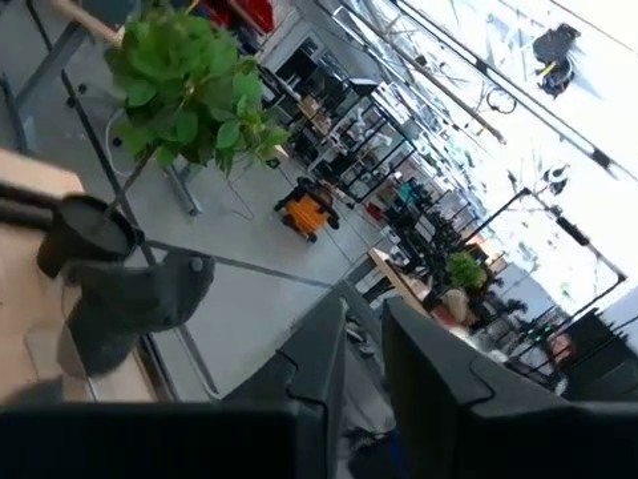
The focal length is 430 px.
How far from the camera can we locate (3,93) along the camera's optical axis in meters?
2.458

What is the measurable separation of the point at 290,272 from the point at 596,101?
299.5cm

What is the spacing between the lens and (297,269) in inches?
156.85

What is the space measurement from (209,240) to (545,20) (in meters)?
3.334

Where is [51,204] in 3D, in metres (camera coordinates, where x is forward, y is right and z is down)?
(0.710, -0.450, -0.059)

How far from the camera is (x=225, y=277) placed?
2917mm

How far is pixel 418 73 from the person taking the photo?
15.040 ft

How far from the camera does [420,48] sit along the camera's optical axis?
4.620 metres

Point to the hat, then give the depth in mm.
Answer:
(130,300), 464 mm

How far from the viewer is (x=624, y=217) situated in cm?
336.7

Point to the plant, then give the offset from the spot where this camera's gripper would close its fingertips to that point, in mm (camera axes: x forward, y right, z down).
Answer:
[190,80], offset (362, -152, -195)

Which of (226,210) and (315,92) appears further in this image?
(315,92)

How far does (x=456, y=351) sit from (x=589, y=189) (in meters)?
4.127

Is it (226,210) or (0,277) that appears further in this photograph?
(226,210)

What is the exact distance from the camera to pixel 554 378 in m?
2.775

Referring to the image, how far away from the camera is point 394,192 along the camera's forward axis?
4630 mm

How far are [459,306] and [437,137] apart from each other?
2397mm

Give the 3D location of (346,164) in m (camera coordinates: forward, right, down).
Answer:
(4.765, 0.304, -0.835)

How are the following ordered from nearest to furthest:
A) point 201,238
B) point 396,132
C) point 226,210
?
point 201,238, point 226,210, point 396,132
